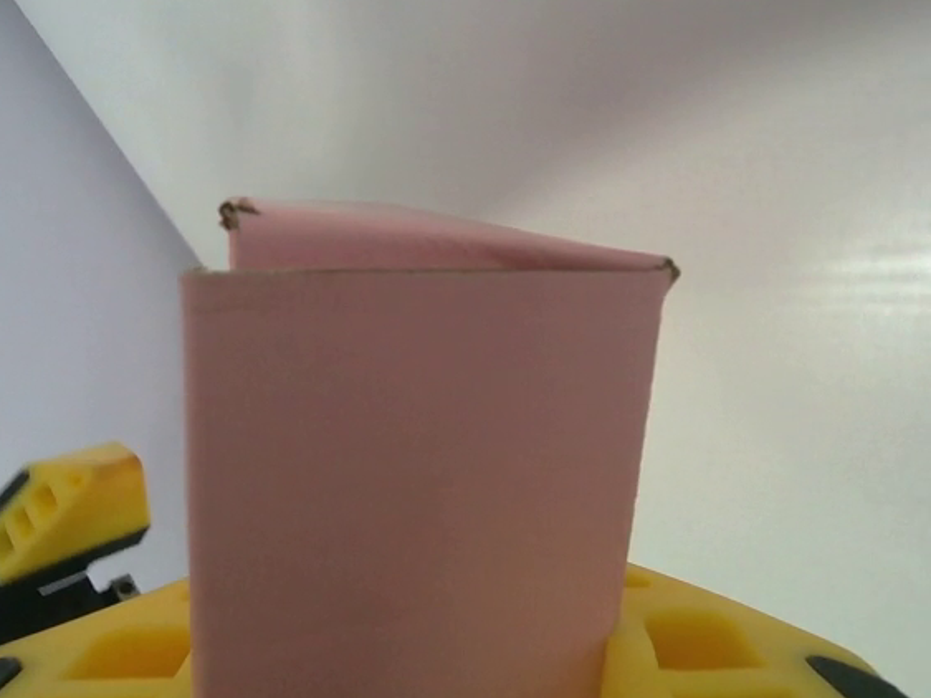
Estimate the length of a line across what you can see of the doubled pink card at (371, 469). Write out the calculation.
True size ≈ 4.2 cm
Opposite edges: (189, 469), (637, 469)
Size in pixels = 637 - 189 = 448 px
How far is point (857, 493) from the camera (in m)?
0.164
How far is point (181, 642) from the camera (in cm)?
7.2
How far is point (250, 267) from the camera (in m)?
0.058
